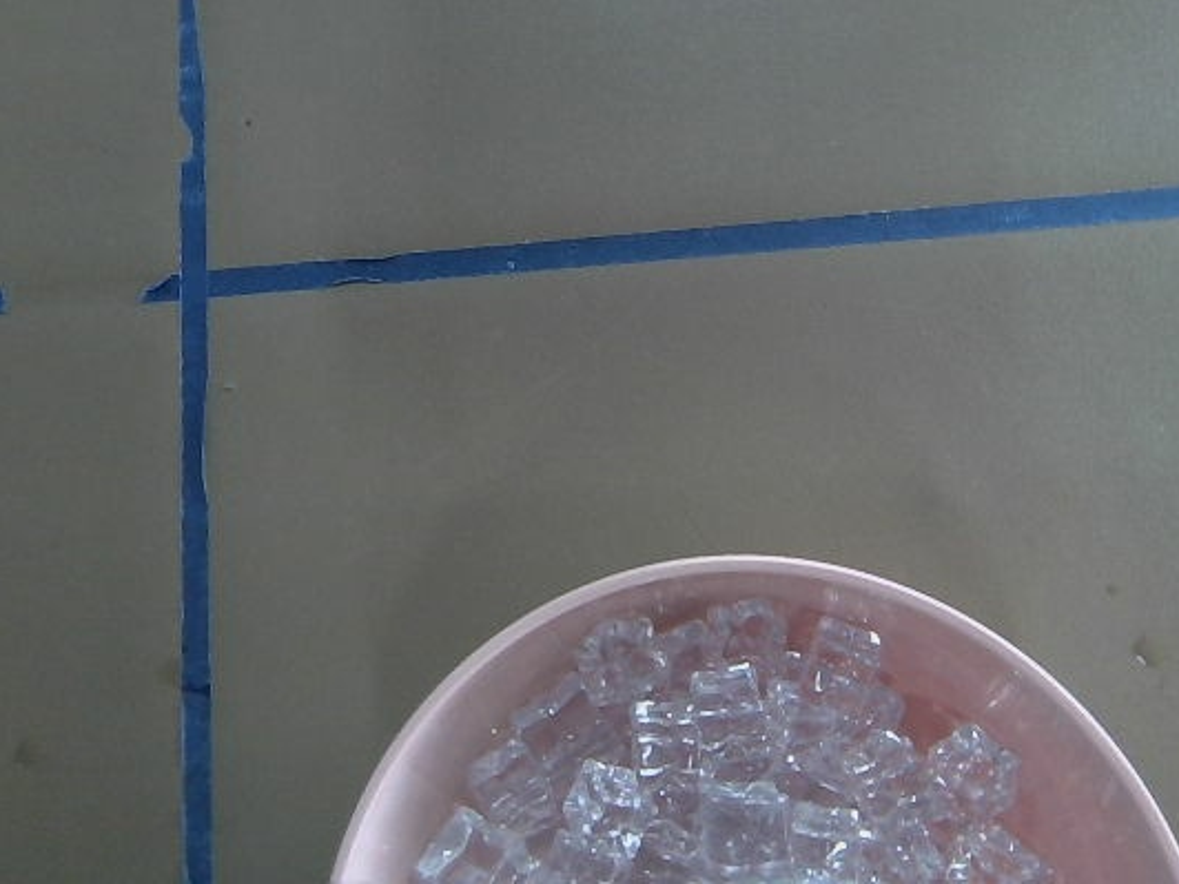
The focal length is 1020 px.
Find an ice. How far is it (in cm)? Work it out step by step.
Position in the image: (619, 661)
Edge pixels: (582, 676), (653, 645)
Size in the image = √((653 − 582)² + (676 − 645)²) = 77 px
Real size ≈ 2.2 cm
Distance = focal length × real size / size in the image = 1020 × 2.2 / 77 = 29.1 cm
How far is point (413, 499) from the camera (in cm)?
35.0
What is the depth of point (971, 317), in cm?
33.9
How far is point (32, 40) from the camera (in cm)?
38.3
